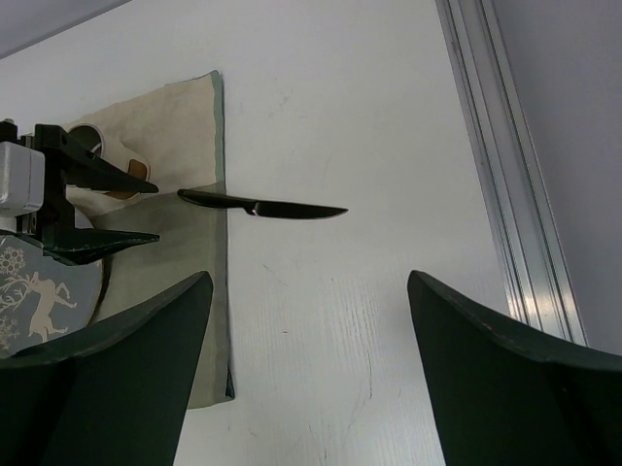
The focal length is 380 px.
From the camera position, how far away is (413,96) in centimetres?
40.7

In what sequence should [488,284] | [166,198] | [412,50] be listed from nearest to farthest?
[488,284] < [412,50] < [166,198]

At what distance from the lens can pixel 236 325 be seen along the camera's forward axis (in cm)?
42.3

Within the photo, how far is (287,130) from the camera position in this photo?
0.448 meters

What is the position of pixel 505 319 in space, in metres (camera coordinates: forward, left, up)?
(0.095, -0.049, -0.021)

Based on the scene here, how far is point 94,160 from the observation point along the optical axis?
34.2cm

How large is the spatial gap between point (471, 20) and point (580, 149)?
0.189 m

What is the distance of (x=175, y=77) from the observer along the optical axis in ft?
1.698

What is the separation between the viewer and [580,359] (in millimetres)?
67

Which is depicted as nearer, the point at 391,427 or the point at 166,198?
the point at 391,427

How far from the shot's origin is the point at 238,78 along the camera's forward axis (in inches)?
19.05

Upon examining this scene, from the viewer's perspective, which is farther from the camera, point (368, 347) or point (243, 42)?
point (243, 42)

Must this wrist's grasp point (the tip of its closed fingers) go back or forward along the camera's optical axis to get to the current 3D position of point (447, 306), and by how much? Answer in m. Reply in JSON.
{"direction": "back", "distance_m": 0.041}

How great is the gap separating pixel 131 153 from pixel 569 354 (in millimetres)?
500

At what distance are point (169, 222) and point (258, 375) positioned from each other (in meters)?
0.214

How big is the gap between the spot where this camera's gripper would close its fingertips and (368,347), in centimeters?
25.0

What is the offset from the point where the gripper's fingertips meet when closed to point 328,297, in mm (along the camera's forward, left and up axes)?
(247, -18, -45)

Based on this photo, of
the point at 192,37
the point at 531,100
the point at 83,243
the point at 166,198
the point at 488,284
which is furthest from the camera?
the point at 192,37

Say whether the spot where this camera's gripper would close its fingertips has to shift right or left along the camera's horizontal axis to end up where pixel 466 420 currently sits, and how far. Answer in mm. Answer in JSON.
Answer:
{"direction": "right", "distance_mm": 40}

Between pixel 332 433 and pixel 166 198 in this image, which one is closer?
pixel 332 433

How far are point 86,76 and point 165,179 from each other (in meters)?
0.255

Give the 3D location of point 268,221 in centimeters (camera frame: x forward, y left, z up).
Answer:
(43.4, 4.9, 1.9)

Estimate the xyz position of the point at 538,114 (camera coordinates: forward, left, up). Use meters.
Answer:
(0.383, -0.231, 0.127)

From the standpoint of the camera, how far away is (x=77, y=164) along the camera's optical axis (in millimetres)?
327

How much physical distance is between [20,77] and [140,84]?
0.265 m

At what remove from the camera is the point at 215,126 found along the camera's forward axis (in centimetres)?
47.5

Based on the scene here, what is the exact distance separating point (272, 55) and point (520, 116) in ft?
0.979
